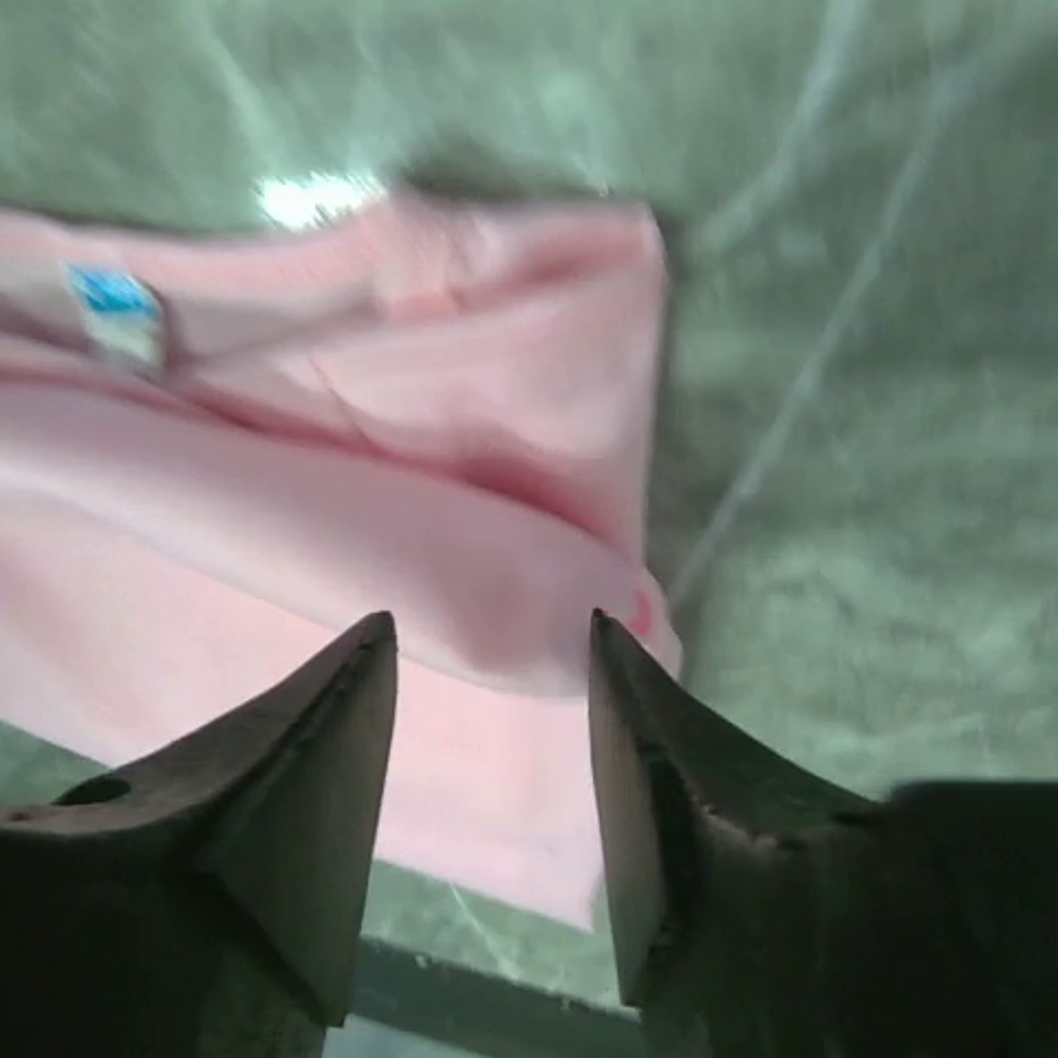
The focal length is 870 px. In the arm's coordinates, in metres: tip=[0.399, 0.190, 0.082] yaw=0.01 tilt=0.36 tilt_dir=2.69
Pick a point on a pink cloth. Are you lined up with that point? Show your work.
Pink cloth: at (397, 413)
Going straight down, the gripper lands at: (548, 512)
Offset right in the picture ≈ -0.037 m
Offset up in the picture ≈ 0.009 m
Picture right, in the arm's axes = (cos(yaw), sin(yaw)) = (cos(0.01), sin(0.01)) = (1.000, 0.010)
Picture up, in the arm's axes = (-sin(yaw), cos(yaw)) = (-0.010, 1.000)
Move = offset right × picture right + offset up × picture up = -0.037 × (1.000, 0.010) + 0.009 × (-0.010, 1.000) = (-0.037, 0.009) m
Target = tip + move = (0.399, 0.190) + (-0.037, 0.009) = (0.362, 0.199) m
Length of the move = √((-0.037)² + 0.009²) = 0.038 m
Lined up (within 0.02 m)? 0.038 ≥ 0.02, so no
